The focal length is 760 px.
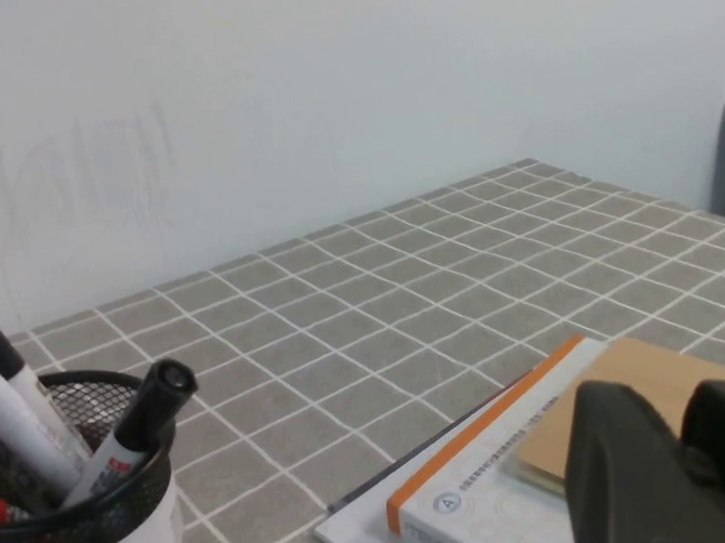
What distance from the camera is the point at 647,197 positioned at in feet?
2.385

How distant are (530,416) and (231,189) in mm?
338

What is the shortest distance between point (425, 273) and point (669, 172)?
60.6cm

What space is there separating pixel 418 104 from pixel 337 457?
1.379 ft

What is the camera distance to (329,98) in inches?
26.11

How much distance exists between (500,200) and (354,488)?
42.0 centimetres

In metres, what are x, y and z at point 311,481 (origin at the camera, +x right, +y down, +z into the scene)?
(-0.027, 0.109, 0.393)

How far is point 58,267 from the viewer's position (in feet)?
1.839

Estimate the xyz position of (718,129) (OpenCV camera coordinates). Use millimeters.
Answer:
(514, -206, 1108)

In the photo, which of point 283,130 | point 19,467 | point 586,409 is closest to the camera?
point 586,409

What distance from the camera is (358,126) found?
69.4cm

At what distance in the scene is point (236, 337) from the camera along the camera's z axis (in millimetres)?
530

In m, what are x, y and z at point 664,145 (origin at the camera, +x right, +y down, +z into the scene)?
(0.406, -0.170, 1.030)

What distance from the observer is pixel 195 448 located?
1.383 ft

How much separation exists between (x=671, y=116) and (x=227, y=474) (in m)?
0.845

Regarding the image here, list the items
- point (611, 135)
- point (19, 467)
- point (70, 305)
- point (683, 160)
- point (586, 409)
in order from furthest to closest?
point (683, 160)
point (611, 135)
point (70, 305)
point (19, 467)
point (586, 409)

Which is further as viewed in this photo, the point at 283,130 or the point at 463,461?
the point at 283,130

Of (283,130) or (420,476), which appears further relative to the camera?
(283,130)

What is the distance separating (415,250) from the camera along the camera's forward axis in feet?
2.114

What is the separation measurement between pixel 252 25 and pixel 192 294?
0.215 meters

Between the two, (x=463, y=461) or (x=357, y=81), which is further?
(x=357, y=81)

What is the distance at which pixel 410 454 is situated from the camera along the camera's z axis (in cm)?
40.7

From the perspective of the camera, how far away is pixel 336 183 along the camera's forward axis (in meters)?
0.698
